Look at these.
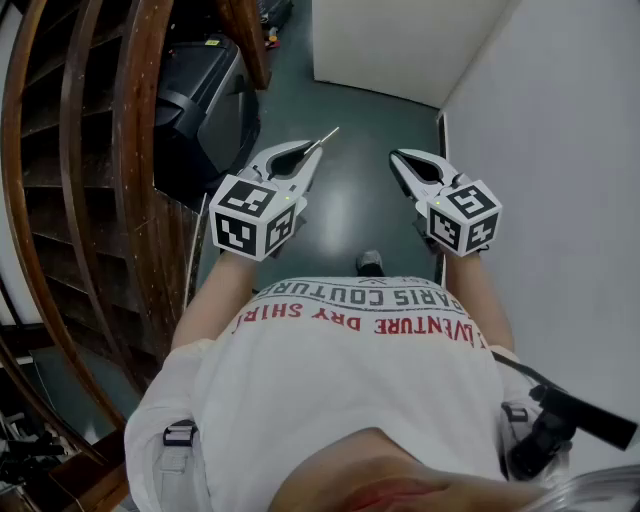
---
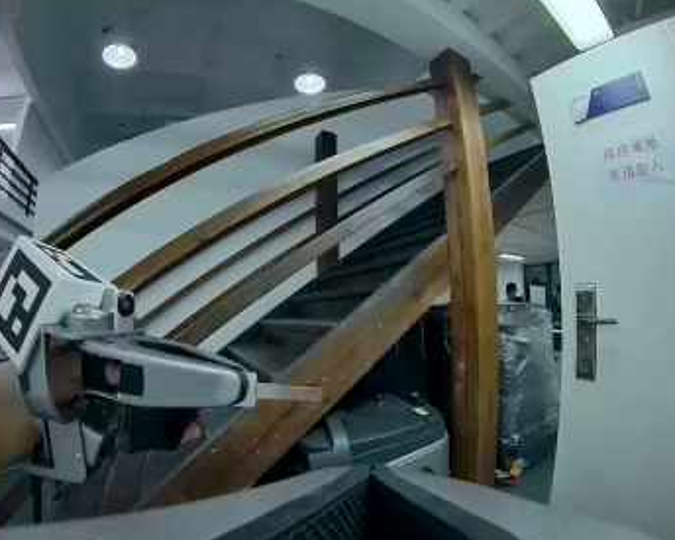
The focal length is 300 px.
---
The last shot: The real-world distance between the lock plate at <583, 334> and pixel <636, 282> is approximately 27 cm.
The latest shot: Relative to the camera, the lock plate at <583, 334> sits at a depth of 82 cm.
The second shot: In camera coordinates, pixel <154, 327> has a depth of 188 cm.
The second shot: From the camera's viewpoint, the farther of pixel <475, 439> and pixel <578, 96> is pixel <475, 439>.
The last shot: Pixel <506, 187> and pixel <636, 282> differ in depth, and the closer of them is pixel <636, 282>.
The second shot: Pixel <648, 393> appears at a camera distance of 58 cm.
